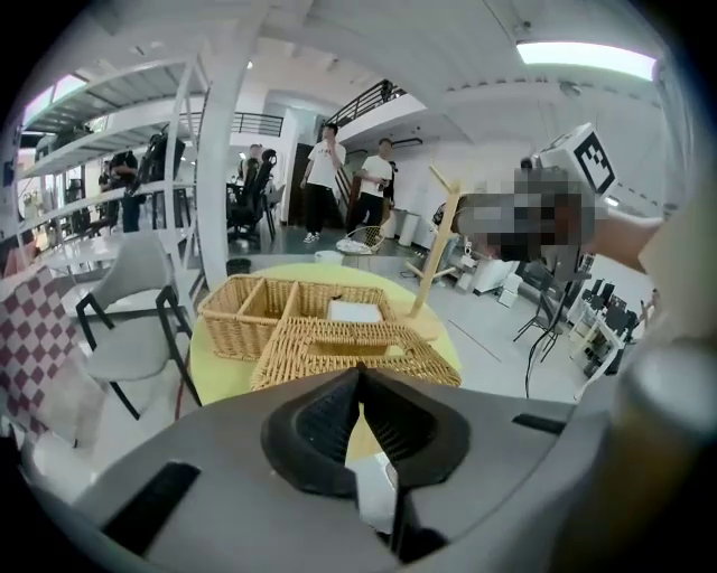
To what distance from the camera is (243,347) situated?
0.727 feet

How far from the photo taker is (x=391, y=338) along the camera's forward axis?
0.23 meters

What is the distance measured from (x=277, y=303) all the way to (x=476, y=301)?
301.6 cm

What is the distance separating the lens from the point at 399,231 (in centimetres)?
414.0

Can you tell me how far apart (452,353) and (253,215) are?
211.4cm

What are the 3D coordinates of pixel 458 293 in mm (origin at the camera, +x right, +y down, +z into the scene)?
(1665, 143, 2612)

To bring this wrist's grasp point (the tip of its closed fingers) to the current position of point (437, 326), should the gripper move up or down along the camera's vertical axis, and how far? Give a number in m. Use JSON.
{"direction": "down", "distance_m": 0.053}

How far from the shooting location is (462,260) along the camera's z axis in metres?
2.39

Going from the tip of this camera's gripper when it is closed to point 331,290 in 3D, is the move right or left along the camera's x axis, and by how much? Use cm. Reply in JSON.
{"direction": "left", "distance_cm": 6.6}

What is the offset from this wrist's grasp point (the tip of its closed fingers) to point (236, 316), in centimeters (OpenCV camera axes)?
(-17.4, -1.2, 8.8)

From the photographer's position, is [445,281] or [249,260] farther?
[445,281]

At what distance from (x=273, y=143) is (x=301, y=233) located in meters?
5.42

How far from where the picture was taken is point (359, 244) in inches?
81.33

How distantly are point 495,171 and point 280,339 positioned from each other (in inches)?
146.83

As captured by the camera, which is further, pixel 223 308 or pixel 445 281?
pixel 445 281

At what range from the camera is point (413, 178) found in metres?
3.50

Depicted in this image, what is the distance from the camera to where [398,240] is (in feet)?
13.50

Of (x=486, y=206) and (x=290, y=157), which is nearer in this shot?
(x=486, y=206)

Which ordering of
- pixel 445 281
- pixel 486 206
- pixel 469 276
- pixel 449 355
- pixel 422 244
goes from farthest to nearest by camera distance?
pixel 422 244 → pixel 445 281 → pixel 469 276 → pixel 449 355 → pixel 486 206

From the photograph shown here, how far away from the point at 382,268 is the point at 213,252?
2248 mm

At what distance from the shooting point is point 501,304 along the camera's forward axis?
255.3 centimetres

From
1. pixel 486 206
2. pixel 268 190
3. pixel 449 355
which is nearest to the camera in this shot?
pixel 486 206

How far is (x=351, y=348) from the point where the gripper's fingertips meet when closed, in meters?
0.12

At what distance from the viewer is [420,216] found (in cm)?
353.9

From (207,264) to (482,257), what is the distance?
3.73 metres

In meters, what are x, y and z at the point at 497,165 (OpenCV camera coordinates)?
(2.389, -2.088, 2.062)

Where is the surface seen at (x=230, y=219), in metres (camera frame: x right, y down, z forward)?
(-1.458, -0.739, 1.563)
